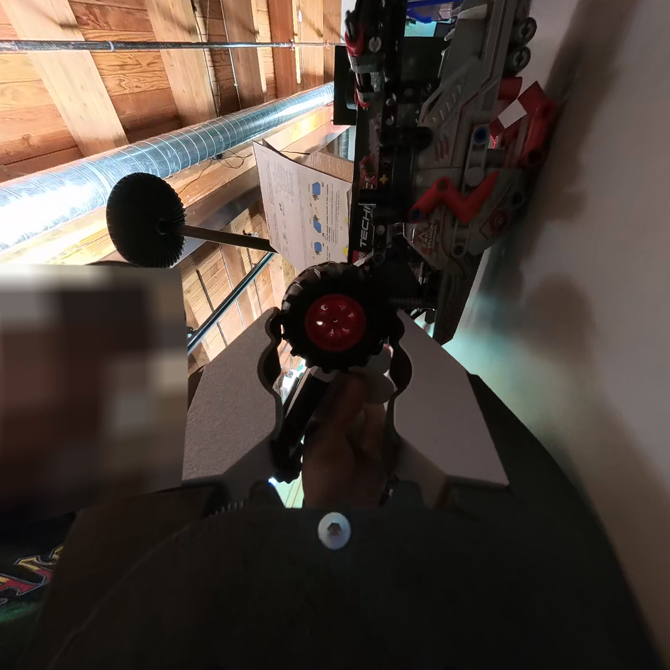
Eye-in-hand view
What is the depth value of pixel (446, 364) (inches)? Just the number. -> 3.7
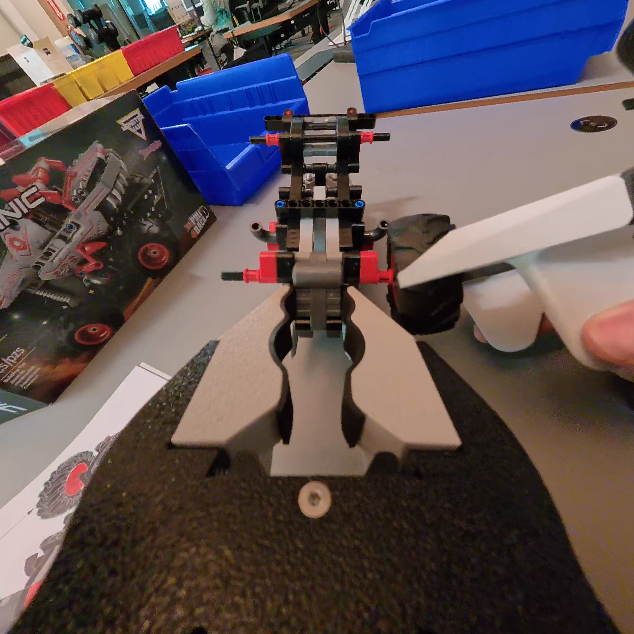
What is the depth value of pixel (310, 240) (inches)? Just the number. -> 6.3
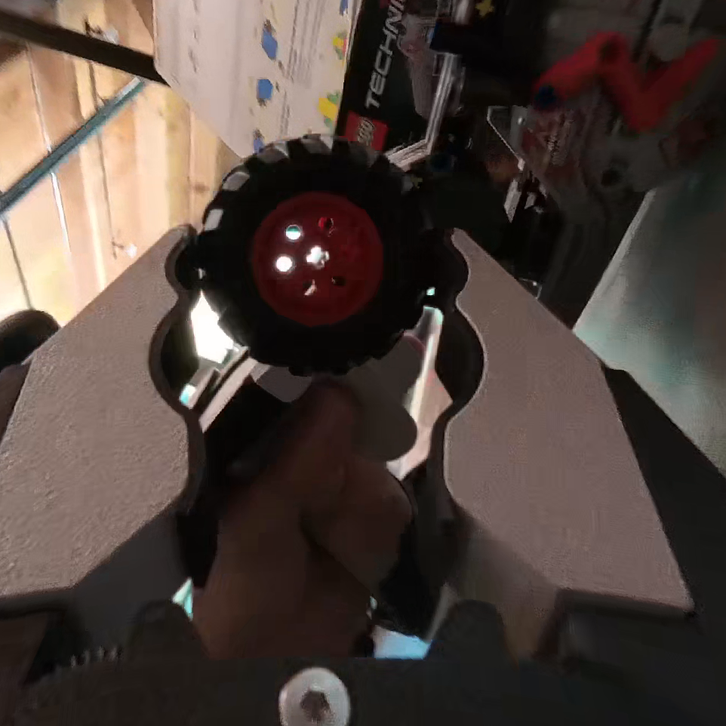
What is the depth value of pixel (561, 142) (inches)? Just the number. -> 5.8
